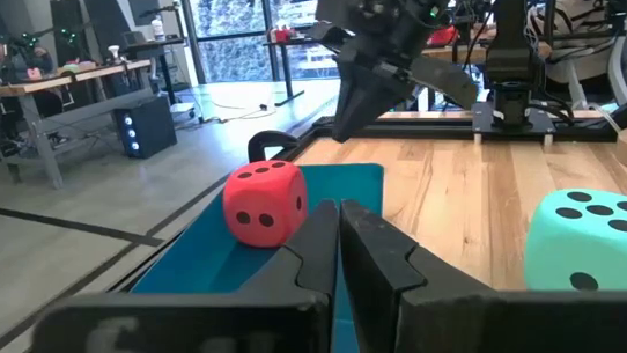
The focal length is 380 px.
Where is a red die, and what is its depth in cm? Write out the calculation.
Pixel: (264, 195)
Endpoints: (265, 161), (265, 247)
Size in the image = 247 - 161 = 86 px
True size ≈ 9.9 cm
Distance = focal length × true size / size in the image = 380 × 9.9 / 86 = 43.7 cm
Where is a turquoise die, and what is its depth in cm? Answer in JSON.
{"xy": [598, 233], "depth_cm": 26.2}
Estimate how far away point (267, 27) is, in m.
4.940
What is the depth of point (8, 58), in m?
2.870
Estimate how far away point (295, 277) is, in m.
0.063
